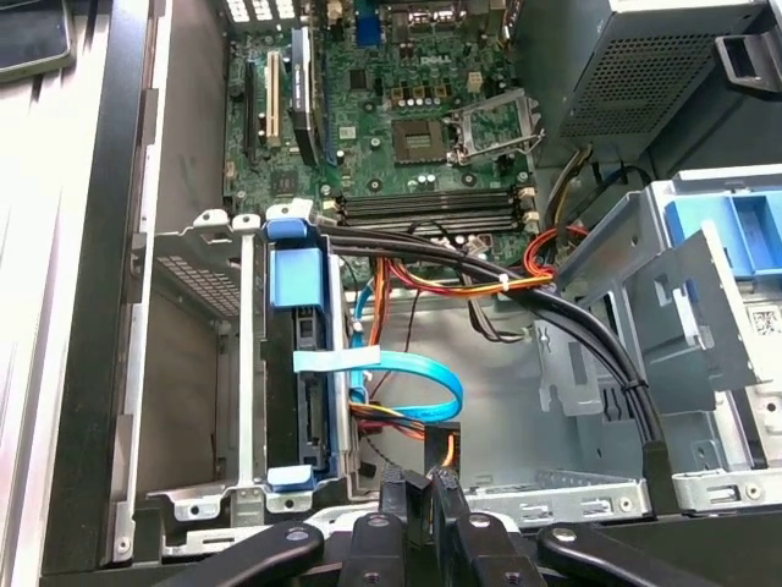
**Question:** Wider than 2.4 inches? I mean the chip seen at (419,143).
A) No
B) Yes
**Answer:** A

**Question:** What is the distance between the camera and the chip seen at (419,143)?
A) 16 inches
B) 8 inches
**Answer:** A

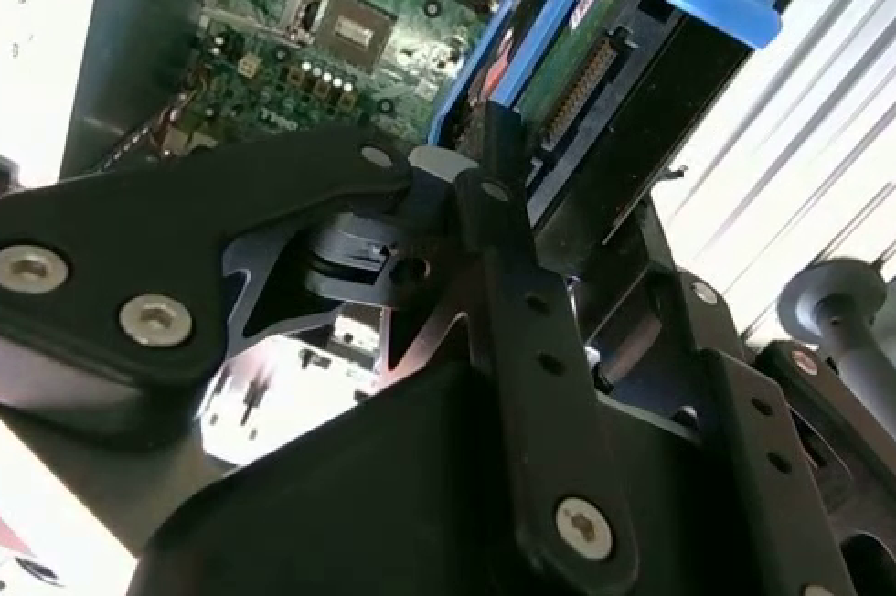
**Question:** Wider than 3 inches? I mean the processor chip seen at (355,30).
A) No
B) Yes
**Answer:** A

**Question:** What is the distance between the camera and the processor chip seen at (355,30)?
A) 18 inches
B) 9 inches
**Answer:** A

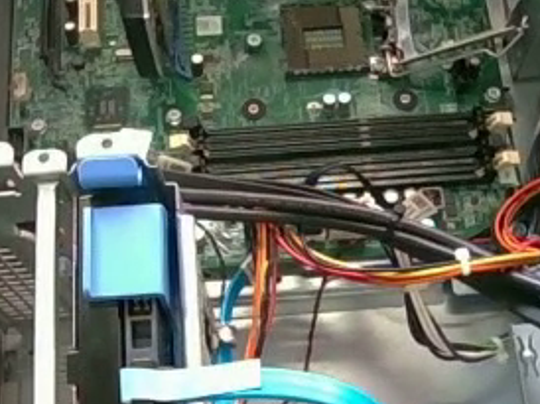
**Question:** What is the distance between the camera and the chip seen at (322,36)?
A) 9 inches
B) 43 inches
C) 26 inches
D) 16 inches
**Answer:** D

